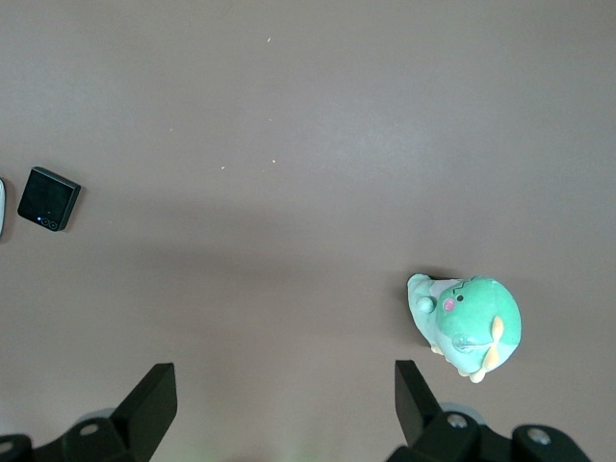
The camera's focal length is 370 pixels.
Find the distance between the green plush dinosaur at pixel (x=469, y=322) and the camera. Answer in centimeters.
45.5 cm

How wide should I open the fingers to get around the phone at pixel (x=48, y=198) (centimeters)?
7.7 cm

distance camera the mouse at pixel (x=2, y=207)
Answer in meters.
0.591 m

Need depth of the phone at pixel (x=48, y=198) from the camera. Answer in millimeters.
583 mm

